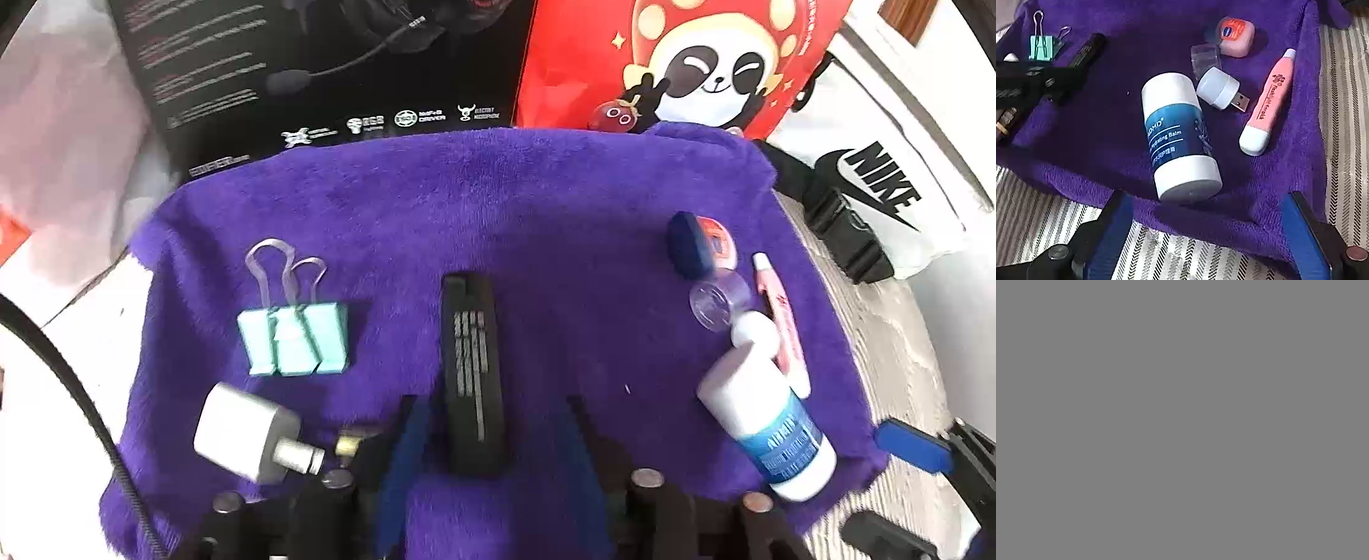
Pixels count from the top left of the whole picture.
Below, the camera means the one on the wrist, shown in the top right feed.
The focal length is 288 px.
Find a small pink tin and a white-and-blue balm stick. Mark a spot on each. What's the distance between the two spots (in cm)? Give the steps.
Small pink tin: at (1236, 33), depth ≈ 21.2 cm
White-and-blue balm stick: at (1178, 132), depth ≈ 15.4 cm
Offset across the image ≈ 8.2 cm
Depth offset = 21.2 − 15.4 = 5.8 cm
Distance = √(offset across the image² + depth offset²) = √(8.2² + 5.8²) = 10.0 cm
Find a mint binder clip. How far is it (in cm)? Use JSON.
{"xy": [1042, 45], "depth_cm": 26.2}
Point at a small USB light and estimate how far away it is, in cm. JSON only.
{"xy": [1220, 88], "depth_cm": 18.3}
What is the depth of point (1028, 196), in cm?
19.2
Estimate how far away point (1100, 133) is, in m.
0.206
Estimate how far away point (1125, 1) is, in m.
0.272
